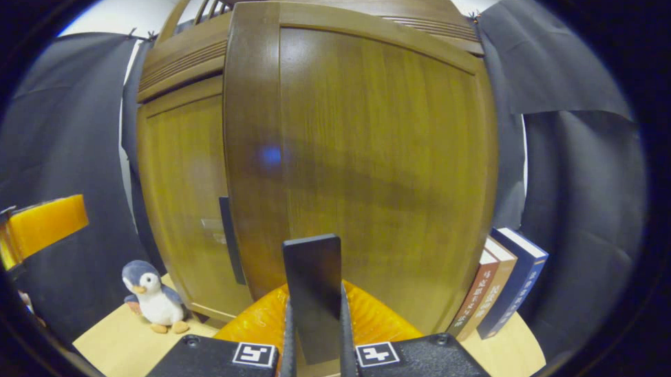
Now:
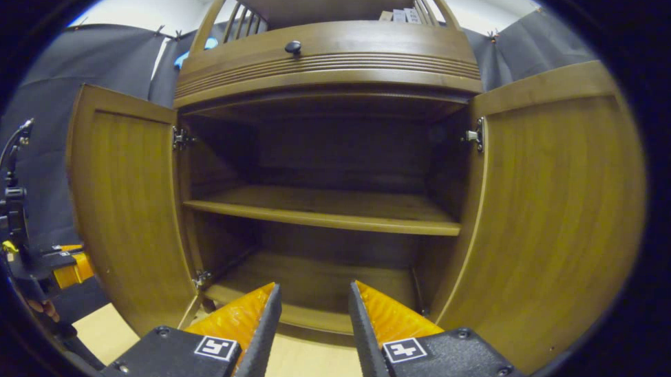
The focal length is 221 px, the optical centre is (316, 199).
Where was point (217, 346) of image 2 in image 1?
on the gripper
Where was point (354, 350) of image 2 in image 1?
hidden
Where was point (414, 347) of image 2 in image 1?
on the gripper
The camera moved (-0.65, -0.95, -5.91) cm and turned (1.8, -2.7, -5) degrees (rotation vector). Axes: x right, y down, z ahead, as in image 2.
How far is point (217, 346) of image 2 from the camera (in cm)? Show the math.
Match in image 1: it moves with the camera, so can't triangulate
Depth ≈ 6.2 cm
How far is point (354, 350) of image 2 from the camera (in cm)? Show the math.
Match in image 1: hidden, so can't triangulate
Depth ≈ 42.7 cm
